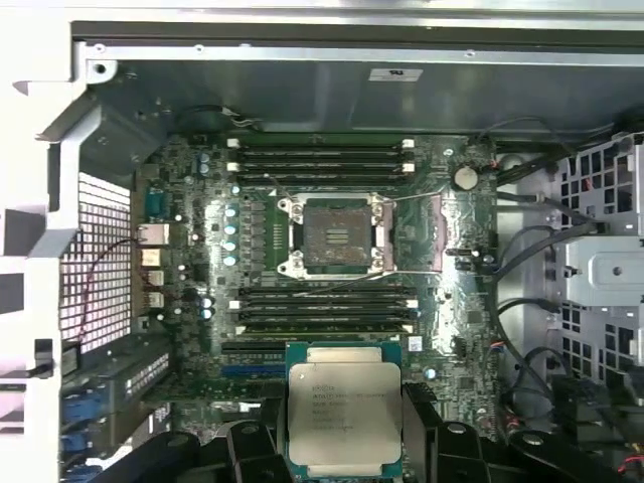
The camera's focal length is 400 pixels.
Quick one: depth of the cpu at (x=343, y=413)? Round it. 15 centimetres.
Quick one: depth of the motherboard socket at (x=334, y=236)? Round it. 35 centimetres.
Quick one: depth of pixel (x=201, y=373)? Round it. 34 centimetres.
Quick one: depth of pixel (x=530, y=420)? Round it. 36 centimetres.
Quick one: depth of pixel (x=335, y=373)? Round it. 15 centimetres.
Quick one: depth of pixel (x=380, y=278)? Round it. 35 centimetres.
